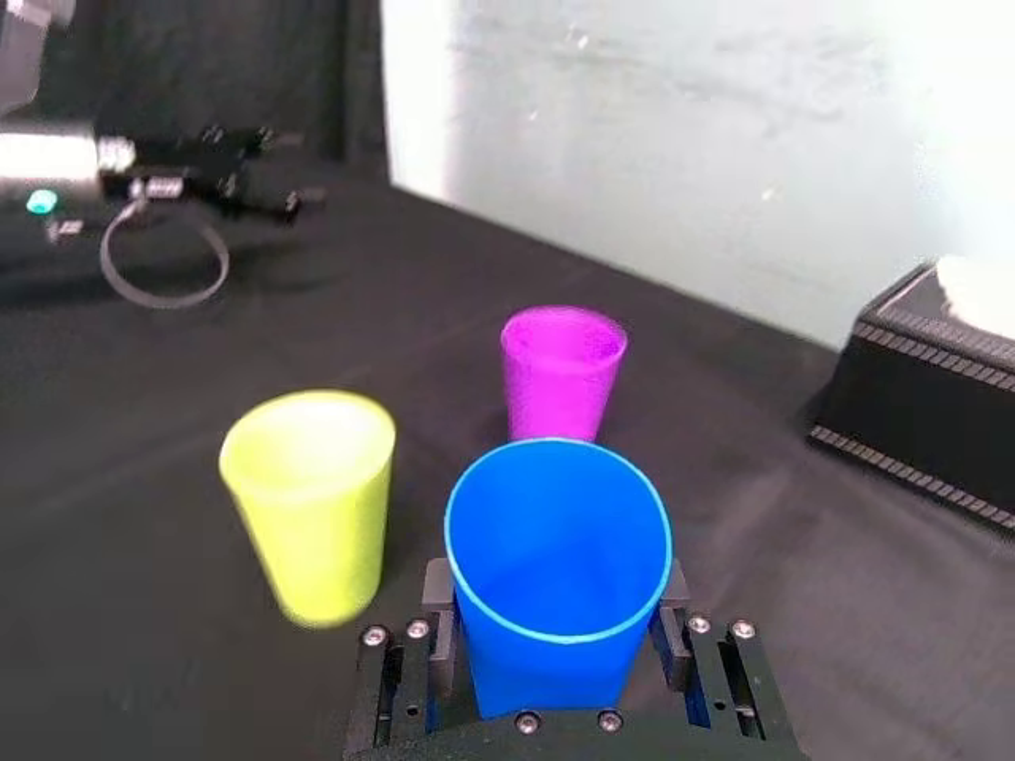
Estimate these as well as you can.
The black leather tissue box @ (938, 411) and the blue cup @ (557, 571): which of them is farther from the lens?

the black leather tissue box

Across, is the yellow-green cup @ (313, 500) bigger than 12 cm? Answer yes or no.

no

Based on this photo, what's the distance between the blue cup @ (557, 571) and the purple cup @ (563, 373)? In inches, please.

approximately 4.7 in

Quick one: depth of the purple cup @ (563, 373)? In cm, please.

approximately 30.0 cm

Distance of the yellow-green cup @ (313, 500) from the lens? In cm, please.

approximately 21.2 cm

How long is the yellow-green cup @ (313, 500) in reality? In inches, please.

approximately 3.8 in

